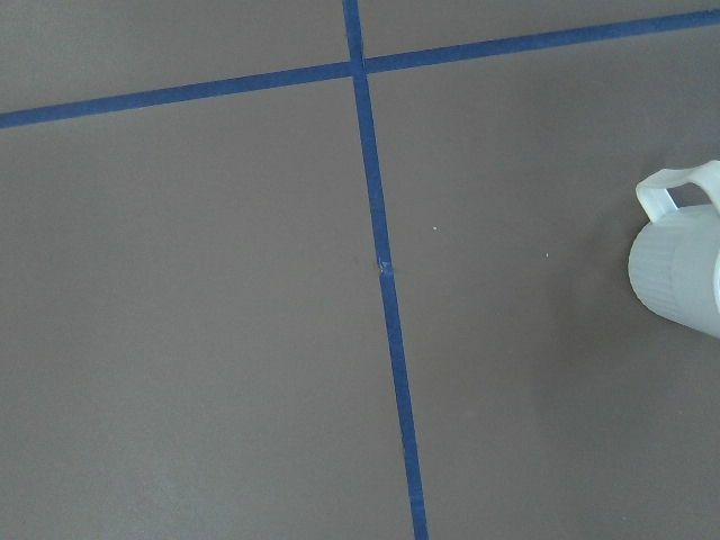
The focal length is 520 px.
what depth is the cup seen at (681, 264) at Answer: Approx. 306mm.
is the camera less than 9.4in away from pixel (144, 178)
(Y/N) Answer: N.
